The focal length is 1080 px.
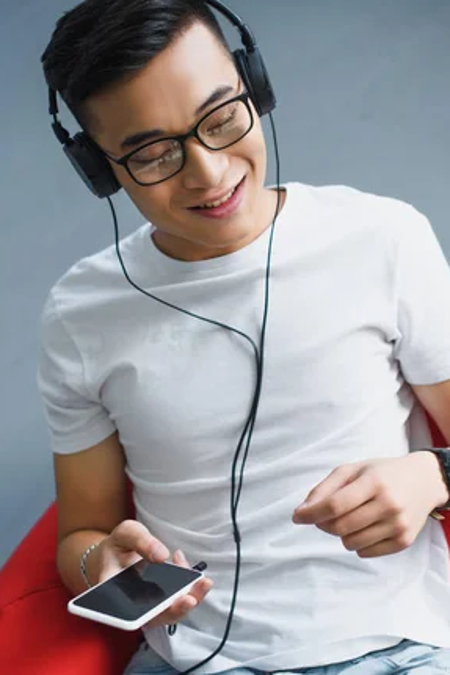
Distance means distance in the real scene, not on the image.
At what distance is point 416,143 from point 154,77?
56.0 inches

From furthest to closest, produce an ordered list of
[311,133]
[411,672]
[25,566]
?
[311,133] → [25,566] → [411,672]

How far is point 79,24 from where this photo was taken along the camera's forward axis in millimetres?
1128

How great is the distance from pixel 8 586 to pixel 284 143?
1380 millimetres

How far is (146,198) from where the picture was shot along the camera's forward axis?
117 cm

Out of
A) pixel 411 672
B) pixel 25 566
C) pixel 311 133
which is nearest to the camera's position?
pixel 411 672

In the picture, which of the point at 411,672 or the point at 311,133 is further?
the point at 311,133

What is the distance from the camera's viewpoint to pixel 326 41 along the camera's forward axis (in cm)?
277

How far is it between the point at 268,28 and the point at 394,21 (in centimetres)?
33

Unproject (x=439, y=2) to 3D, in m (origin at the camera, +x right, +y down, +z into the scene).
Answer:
(0.56, -0.88, 2.82)

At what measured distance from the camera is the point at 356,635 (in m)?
1.15

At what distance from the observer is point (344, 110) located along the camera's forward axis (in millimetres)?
2555

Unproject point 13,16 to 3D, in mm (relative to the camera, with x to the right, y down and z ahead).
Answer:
(-596, -905, 3054)

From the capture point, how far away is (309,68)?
106 inches

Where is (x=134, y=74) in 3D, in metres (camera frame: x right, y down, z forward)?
(-0.09, -0.27, 1.10)

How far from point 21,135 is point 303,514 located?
186 centimetres

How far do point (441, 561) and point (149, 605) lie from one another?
0.37m

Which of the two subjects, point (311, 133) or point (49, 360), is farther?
point (311, 133)

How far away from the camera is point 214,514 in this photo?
123 cm

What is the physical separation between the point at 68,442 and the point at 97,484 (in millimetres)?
64

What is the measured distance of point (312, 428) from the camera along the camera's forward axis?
1.21 m

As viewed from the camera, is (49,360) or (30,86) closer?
(49,360)

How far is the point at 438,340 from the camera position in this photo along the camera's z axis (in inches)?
47.5
